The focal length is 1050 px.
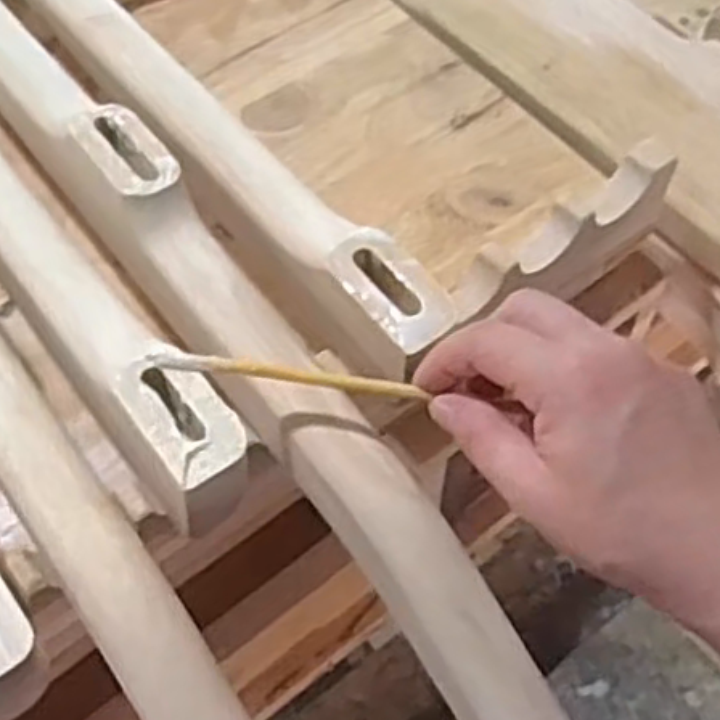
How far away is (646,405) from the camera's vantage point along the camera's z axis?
35.1 centimetres

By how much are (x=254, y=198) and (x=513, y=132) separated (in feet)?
0.640

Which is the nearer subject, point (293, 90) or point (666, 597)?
point (666, 597)

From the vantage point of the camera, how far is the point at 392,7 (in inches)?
25.79

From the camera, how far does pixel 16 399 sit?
42.6 centimetres

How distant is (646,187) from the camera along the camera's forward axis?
53.0 cm

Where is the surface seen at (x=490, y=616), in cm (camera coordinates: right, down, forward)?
(4.9, 9.5, 40.1)

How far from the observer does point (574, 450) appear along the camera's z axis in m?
0.346

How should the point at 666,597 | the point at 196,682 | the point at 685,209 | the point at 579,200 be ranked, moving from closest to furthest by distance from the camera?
the point at 666,597, the point at 196,682, the point at 579,200, the point at 685,209

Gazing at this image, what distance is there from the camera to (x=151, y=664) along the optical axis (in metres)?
0.384

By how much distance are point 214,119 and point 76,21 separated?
109 millimetres

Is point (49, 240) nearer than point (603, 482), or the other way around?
point (603, 482)

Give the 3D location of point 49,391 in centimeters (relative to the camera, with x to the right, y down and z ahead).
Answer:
(-15.1, 1.5, 51.0)

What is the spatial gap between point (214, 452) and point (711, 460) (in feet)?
0.568

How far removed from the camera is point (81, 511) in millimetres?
400

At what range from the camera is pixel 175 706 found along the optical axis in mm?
383

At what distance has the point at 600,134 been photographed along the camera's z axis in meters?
0.598

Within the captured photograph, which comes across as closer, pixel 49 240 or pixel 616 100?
pixel 49 240

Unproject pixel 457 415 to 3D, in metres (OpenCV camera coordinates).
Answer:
(0.036, 0.020, 0.390)

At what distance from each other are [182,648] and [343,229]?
18.1cm

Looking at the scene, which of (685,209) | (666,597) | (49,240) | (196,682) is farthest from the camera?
(685,209)

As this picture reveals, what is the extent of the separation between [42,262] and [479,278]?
199mm

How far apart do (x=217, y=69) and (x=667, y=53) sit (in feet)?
1.096
